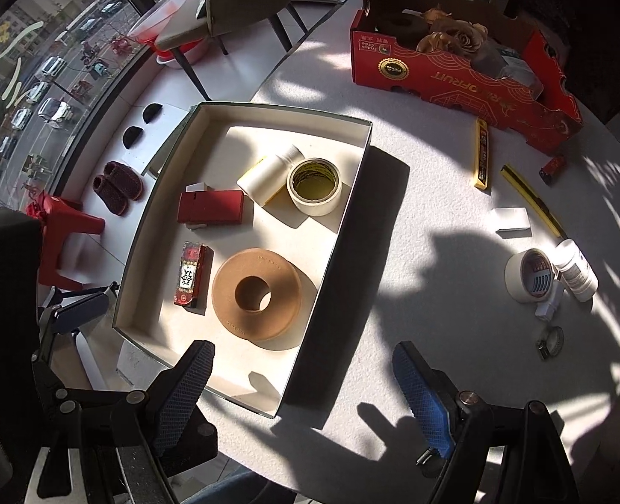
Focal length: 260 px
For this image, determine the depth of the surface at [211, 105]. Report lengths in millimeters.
about 268 mm
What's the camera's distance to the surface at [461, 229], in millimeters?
about 237 mm
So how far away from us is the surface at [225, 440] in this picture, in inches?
about 8.8 in
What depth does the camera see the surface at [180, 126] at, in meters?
about 0.771 m
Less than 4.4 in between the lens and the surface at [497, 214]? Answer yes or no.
no
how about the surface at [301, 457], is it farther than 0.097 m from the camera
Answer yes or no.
yes
